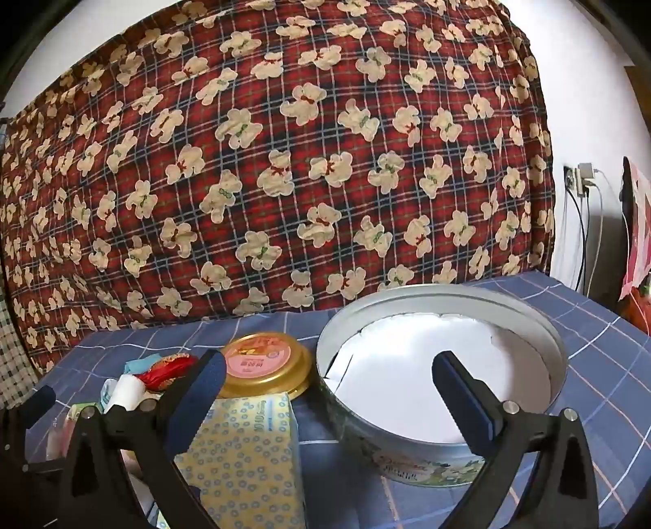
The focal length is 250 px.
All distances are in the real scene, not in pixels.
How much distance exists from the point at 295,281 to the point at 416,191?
0.906 ft

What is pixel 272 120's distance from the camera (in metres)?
0.330

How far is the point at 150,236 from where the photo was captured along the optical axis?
359 mm

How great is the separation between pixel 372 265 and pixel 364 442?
34.4 centimetres

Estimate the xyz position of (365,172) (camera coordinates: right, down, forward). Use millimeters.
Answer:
(62, -181, 390)

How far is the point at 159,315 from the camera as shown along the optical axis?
42.6 centimetres

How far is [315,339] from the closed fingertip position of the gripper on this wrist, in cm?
23.9

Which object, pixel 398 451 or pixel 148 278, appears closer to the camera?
pixel 398 451

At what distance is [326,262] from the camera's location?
1.440 ft

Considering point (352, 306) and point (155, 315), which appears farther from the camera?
point (155, 315)

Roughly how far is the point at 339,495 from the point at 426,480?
6.6cm

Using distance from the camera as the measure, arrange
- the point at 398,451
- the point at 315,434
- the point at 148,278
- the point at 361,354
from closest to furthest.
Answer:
1. the point at 398,451
2. the point at 315,434
3. the point at 361,354
4. the point at 148,278

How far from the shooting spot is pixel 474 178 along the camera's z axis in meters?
0.414

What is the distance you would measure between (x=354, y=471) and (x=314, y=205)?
36.7 cm

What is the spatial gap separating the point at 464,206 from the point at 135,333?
0.731m

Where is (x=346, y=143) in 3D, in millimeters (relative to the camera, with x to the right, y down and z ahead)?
(31, -226, 368)

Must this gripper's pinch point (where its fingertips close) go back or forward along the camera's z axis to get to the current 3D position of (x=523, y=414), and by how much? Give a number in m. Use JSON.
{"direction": "back", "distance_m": 0.074}

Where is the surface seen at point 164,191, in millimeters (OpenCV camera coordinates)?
(-277, -151, 336)

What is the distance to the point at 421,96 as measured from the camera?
1.162ft

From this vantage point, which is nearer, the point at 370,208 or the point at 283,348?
the point at 283,348

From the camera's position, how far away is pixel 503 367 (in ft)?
0.753

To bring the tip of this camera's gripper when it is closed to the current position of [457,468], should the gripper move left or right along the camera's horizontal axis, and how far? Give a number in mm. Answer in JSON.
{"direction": "right", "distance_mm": 85}

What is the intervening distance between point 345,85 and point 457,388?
1.444 ft

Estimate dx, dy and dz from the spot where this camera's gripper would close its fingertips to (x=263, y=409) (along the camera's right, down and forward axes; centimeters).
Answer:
(-5.1, 6.3, 4.1)

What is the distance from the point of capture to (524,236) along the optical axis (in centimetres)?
47.2

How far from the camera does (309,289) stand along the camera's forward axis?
455 millimetres

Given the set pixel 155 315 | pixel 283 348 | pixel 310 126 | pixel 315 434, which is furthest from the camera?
pixel 155 315
